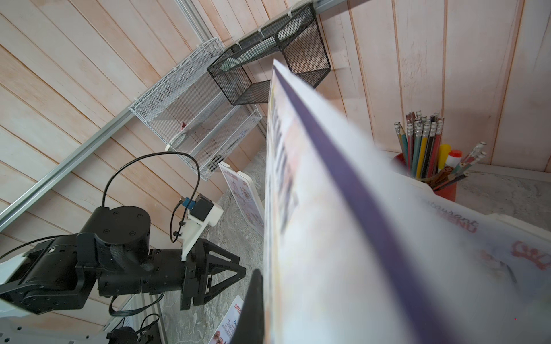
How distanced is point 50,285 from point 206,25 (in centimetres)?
77.7

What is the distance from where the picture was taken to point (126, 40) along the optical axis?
57.9cm

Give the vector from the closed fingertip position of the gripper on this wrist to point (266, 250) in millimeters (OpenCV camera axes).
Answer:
(0, -15, -4)

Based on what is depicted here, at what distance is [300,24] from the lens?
367mm

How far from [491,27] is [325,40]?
27.1cm

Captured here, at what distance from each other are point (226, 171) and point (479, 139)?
1.769ft

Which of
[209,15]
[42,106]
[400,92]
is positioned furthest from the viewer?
[209,15]

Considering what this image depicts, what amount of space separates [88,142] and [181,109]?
275mm

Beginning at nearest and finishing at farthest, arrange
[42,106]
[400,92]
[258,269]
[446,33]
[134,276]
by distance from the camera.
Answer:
[258,269] → [134,276] → [446,33] → [400,92] → [42,106]

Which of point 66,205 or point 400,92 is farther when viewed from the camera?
point 66,205

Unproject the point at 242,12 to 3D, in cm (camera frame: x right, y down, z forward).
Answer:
(-6.3, -41.9, 55.0)

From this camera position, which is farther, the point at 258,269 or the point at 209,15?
the point at 209,15

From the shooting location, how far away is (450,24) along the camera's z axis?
0.983ft

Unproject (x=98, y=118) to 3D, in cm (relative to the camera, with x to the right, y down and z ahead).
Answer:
(-49.4, -14.2, 57.4)

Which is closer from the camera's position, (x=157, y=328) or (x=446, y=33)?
(x=446, y=33)

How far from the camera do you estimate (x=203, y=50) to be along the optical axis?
0.634 metres

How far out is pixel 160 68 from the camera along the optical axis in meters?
0.642

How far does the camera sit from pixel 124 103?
0.604 meters

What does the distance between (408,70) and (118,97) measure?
30.13 inches

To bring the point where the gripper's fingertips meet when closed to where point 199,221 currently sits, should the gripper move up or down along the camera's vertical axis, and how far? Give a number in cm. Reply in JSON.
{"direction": "down", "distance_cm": 2.5}

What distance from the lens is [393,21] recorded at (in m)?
0.343

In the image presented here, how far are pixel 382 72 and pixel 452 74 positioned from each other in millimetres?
117

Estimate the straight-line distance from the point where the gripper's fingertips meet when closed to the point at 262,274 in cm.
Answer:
1.1

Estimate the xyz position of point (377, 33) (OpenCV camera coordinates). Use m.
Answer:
(0.220, -0.247, 0.372)

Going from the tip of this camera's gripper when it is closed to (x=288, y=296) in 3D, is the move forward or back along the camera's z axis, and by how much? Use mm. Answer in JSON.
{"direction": "back", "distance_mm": 24}

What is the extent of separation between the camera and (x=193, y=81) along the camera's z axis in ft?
2.027

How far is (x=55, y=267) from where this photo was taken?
22.9 centimetres
